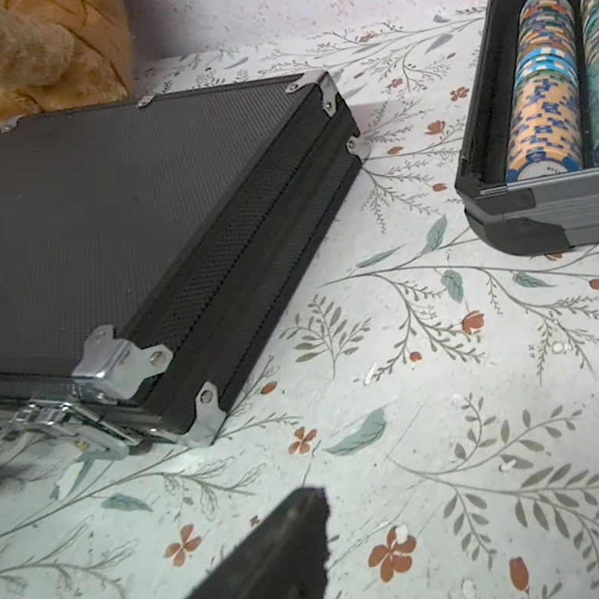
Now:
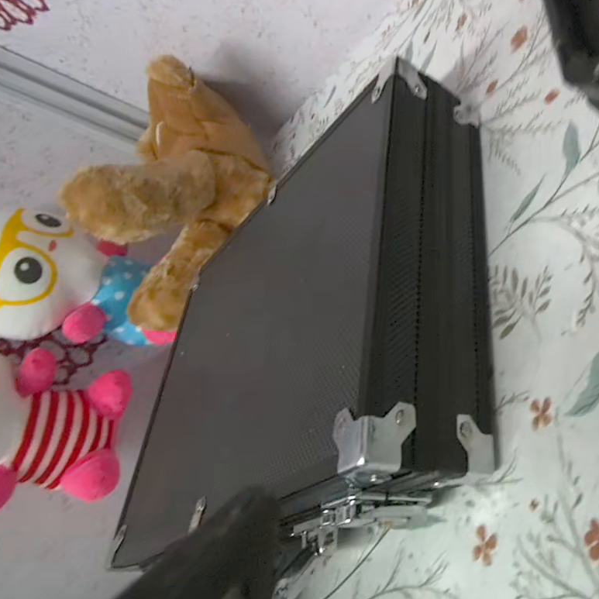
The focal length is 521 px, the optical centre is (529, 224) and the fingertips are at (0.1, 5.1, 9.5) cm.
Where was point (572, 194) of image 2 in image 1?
[418, 271]
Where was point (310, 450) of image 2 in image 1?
[52, 344]
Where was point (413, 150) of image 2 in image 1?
[296, 151]
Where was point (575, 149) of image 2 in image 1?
[438, 238]
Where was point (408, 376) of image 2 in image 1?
[182, 328]
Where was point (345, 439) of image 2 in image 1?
[95, 350]
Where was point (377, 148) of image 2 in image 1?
[266, 131]
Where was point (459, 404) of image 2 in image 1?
[213, 372]
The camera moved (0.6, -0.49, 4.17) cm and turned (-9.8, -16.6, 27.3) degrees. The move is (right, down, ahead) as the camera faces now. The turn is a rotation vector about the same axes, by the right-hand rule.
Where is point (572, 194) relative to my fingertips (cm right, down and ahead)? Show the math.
In image 1: (418, 271)
Lens distortion: small
Without the rotation = (418, 271) rotated by (9.8, 16.6, -27.3) degrees = (578, 194)
Shift in x = 578 - 572 = 6 px, too small to triangulate
Estimated depth ≈ 24.7 cm
Right of the camera = (x - centre x) * depth / focal length = (572 - 529) * 24.7 / 521 = 2.0 cm
Down from the camera = (y - centre y) * depth / focal length = (194 - 224) * 24.7 / 521 = -1.4 cm
From the fingertips = (right, down, depth) - fingertips = (2.0, -1.4, 24.7) - (0.1, 5.1, 9.5) = (1.9, -6.5, 15.2) cm
Between the fingers? no
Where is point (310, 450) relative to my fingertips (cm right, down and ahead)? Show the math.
In image 1: (52, 344)
Lens distortion: small, but non-square pixels can throw off triangulation
Estimated depth ≈ 20.7 cm
Right of the camera ≈ -8.7 cm
Down from the camera ≈ 8.4 cm
From the fingertips = (right, down, depth) - fingertips = (-8.7, 8.4, 20.7) - (0.1, 5.1, 9.5) = (-8.8, 3.3, 11.2) cm
Between the fingers? no
